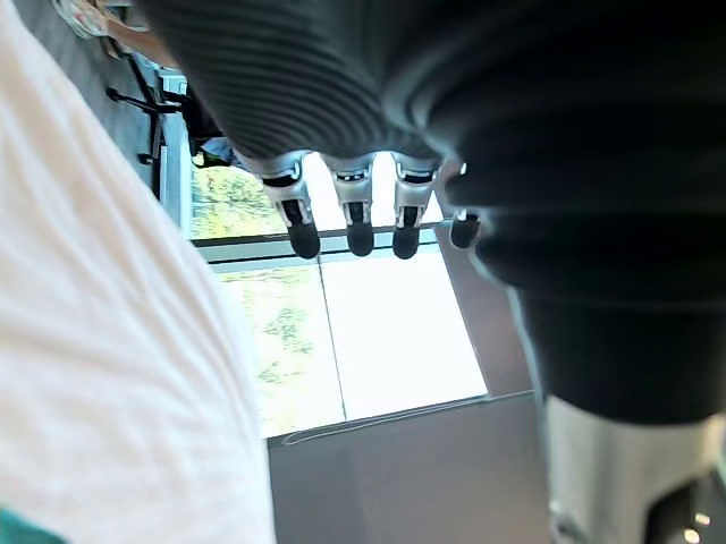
### Please estimate how far the surface at (65, 510) lies from the surface at (34, 389). (Unit: centimetres)
4.8 cm

### What depth does the camera see the surface at (617, 159) at (centimetres)?
5.1 cm

### how far away is the surface at (630, 456) from the camera in this shot
(Unit: centimetres)
6.4 cm

### Of the surface at (467, 500) and the surface at (259, 122), which one is farther from the camera?
The surface at (467, 500)

### Judging from the image, how far is the surface at (313, 237) from the surface at (467, 500) (centimetres)?
188.8 cm

### Give me the direct distance from the surface at (259, 122) to the surface at (617, 159). (Unit: centimetres)
8.1 cm

### the depth at the surface at (34, 389) (centimetres)?
13.3 cm

